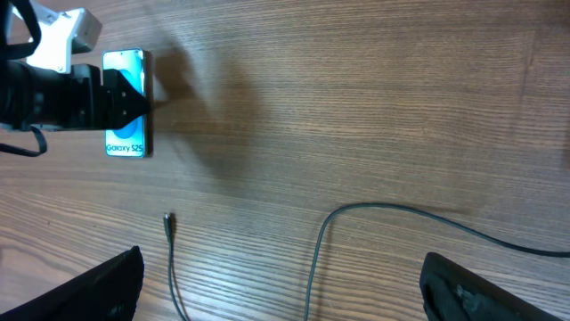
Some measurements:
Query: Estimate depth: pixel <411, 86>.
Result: 0.284 metres
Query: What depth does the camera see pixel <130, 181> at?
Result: 0.411 metres
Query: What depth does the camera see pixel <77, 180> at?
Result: 0.446 metres
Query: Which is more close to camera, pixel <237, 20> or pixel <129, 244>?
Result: pixel <237, 20>
